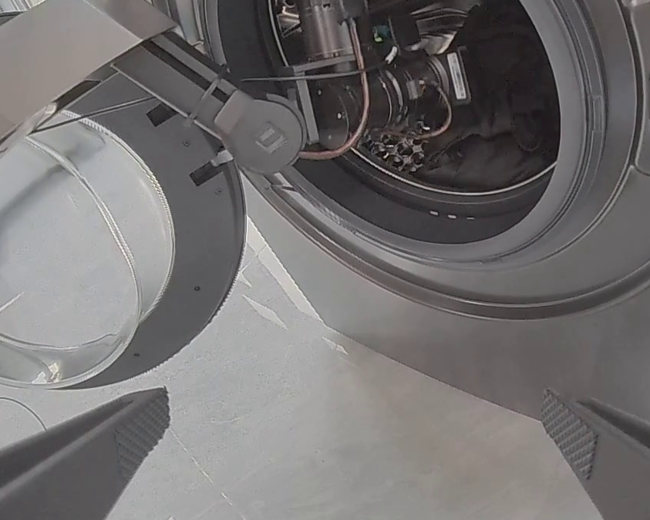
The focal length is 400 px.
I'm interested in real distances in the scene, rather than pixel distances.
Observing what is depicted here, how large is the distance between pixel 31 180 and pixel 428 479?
1.876 feet

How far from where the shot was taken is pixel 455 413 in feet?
1.78

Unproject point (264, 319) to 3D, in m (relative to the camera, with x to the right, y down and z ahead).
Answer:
(-0.128, 0.125, 0.851)

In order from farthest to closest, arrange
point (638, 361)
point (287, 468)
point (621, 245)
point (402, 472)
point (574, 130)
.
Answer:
1. point (287, 468)
2. point (402, 472)
3. point (638, 361)
4. point (621, 245)
5. point (574, 130)

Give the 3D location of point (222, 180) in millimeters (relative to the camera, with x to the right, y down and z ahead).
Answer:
(-108, -82, 409)

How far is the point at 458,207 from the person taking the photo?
359 mm

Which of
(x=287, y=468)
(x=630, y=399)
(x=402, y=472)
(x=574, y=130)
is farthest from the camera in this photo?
(x=287, y=468)

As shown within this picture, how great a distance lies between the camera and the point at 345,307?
58.7 centimetres

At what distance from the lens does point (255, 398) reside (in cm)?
71.5

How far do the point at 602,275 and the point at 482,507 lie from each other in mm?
361

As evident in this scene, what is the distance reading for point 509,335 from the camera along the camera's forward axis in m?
0.36

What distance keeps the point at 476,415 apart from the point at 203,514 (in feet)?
1.47

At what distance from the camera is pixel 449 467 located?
496 millimetres

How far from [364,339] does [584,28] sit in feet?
1.89

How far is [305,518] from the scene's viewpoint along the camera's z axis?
0.53 m

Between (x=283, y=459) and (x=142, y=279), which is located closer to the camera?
(x=142, y=279)

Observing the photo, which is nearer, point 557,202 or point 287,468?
point 557,202

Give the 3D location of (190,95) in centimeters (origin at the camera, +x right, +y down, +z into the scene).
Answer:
(-8.9, -10.5, 24.0)

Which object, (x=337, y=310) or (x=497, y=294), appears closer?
(x=497, y=294)

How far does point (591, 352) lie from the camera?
0.980 ft

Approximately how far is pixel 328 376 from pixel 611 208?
55.9 cm

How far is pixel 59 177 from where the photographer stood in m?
0.34

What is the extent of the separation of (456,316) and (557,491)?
0.27 meters
